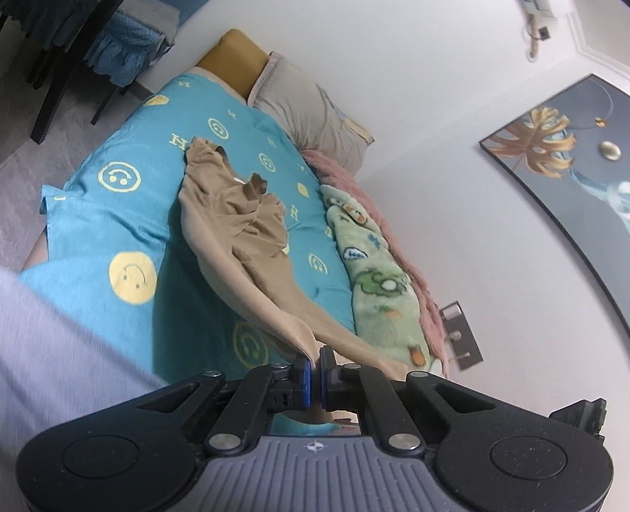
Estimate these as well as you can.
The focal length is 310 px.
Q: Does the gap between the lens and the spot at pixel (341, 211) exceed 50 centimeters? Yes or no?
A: Yes
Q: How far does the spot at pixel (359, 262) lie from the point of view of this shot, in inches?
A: 38.2 inches
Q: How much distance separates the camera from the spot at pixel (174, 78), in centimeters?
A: 81.6 centimeters
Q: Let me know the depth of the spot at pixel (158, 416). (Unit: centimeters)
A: 6.3 centimeters
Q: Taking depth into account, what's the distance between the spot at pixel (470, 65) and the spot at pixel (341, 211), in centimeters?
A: 117.8 centimeters
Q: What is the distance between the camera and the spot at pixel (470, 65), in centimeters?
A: 127.5 centimeters
